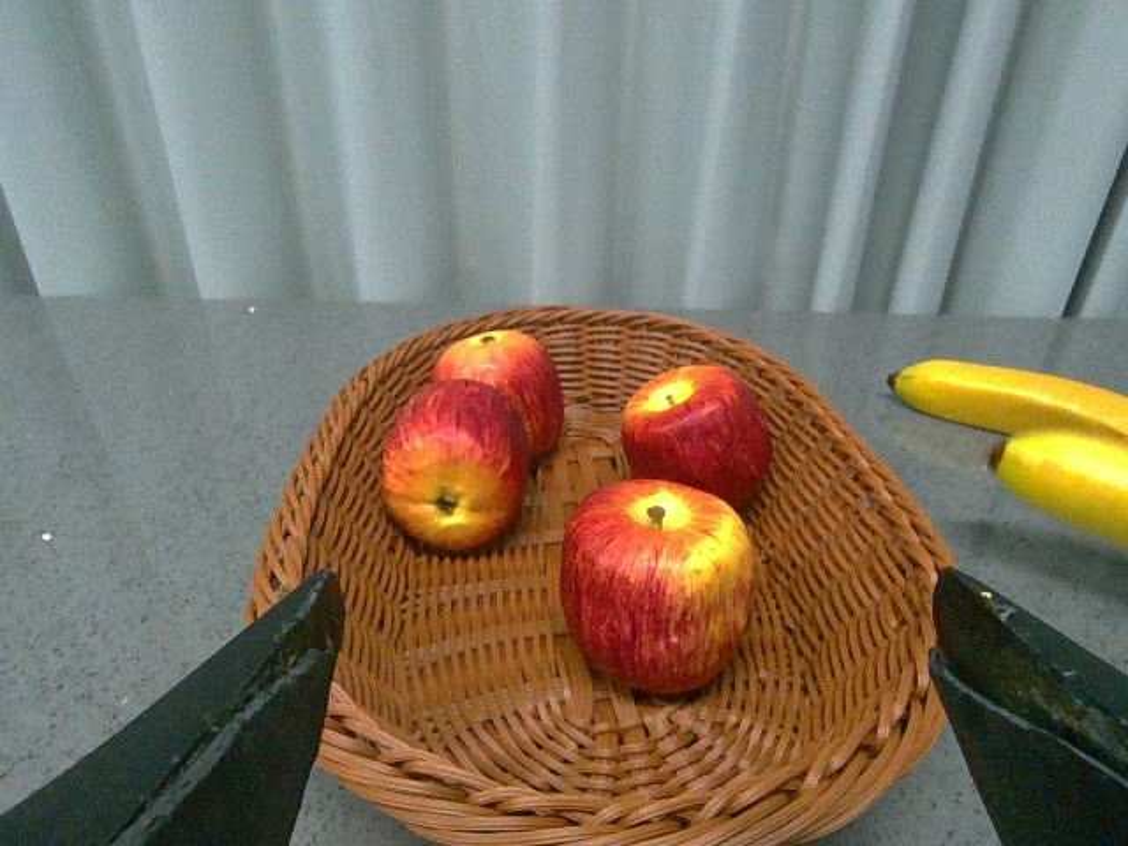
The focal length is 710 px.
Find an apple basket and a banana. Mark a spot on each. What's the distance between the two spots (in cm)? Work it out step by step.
Apple basket: pixel (471, 723), depth ≈ 24.0 cm
Banana: pixel (1070, 474), depth ≈ 31.0 cm
Offset in the image plane ≈ 27.0 cm
Depth offset = 31.0 - 24.0 = 7.0 cm
Total distance = √(offset in the image plane² + depth offset²) = √(27.0² + 7.0²) = 27.9 cm
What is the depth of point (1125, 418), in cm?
40.6
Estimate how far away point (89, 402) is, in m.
0.475
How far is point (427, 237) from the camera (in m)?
0.648
